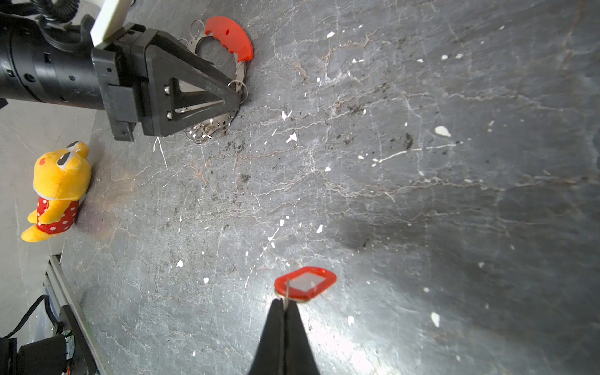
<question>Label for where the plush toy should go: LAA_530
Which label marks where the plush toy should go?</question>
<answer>The plush toy should go to the place labelled LAA_530.</answer>
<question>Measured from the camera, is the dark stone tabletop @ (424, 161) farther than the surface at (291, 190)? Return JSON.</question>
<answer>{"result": false}</answer>
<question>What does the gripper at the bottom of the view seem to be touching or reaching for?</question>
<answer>A small red-edged object</answer>
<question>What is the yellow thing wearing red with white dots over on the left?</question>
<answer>A plush toy</answer>
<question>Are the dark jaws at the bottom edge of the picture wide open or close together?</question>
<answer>Close together</answer>
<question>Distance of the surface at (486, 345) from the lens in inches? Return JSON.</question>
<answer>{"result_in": 4.7}</answer>
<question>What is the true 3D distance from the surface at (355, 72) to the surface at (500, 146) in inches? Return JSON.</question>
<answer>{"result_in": 4.1}</answer>
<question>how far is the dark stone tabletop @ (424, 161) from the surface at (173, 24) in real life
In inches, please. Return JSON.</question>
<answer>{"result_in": 17.0}</answer>
